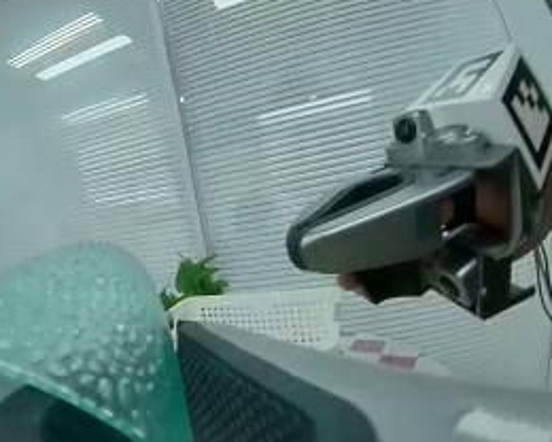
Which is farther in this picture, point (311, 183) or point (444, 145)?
point (311, 183)

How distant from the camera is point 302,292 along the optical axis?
0.708 meters

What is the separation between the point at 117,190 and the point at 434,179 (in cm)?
107.2

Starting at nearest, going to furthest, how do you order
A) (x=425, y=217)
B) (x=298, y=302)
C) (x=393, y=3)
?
1. (x=425, y=217)
2. (x=298, y=302)
3. (x=393, y=3)

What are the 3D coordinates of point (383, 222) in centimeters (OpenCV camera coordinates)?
(5.4, 0.1, 16.8)

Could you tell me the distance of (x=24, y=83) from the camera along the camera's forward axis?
1.000 meters

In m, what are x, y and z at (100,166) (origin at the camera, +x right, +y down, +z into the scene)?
(-0.627, -0.188, 1.028)

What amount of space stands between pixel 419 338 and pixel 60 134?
146.8cm

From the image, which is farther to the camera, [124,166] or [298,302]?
[124,166]

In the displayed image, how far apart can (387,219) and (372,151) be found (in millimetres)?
866

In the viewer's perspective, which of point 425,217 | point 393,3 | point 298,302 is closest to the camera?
point 425,217

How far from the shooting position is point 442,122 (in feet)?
0.687

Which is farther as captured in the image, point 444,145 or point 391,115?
point 391,115

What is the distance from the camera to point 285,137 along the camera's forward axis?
989 millimetres

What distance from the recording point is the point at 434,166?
201 millimetres

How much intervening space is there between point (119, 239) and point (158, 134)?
1.330ft

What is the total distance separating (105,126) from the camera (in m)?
1.005

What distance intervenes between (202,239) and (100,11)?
968mm

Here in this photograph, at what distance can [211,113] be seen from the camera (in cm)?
99.1

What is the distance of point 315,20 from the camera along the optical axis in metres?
0.927

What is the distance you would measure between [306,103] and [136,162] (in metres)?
0.602

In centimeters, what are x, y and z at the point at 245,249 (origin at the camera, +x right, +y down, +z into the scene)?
(-9.7, 9.4, 105.0)

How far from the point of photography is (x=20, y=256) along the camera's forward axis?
3.646 feet
